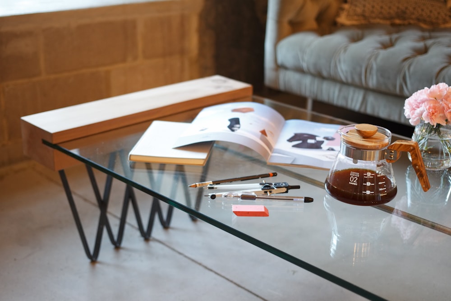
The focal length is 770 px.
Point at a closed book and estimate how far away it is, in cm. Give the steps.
Position in the image: (164, 145)
Opposite edges: (136, 143), (210, 149)
Span in pixels = √((210 − 136)² + (149 − 143)²) = 74 px
True span ≈ 13.2 cm
Depth = focal length × true span ÷ span in pixels = 770 × 13.2 ÷ 74 = 137.4 cm
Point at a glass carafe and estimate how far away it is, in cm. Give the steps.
Position in the image: (368, 165)
Opposite edges: (327, 191), (411, 141)
Span in pixels = √((411 − 327)² + (191 − 141)²) = 98 px
True span ≈ 15.2 cm
Depth = focal length × true span ÷ span in pixels = 770 × 15.2 ÷ 98 = 119.4 cm
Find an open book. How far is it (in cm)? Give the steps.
Position in the image: (265, 134)
Opposite edges: (193, 121), (338, 148)
Span in pixels = √((338 − 193)² + (148 − 121)²) = 147 px
True span ≈ 26.9 cm
Depth = focal length × true span ÷ span in pixels = 770 × 26.9 ÷ 147 = 140.9 cm
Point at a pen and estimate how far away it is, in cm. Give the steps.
Position in the image: (267, 197)
Opposite edges: (222, 194), (312, 200)
Span in pixels = √((312 − 222)² + (200 − 194)²) = 90 px
True span ≈ 14.3 cm
Depth = focal length × true span ÷ span in pixels = 770 × 14.3 ÷ 90 = 122.3 cm
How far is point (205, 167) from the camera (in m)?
1.332
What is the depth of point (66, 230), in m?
1.800
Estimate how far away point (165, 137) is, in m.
1.424
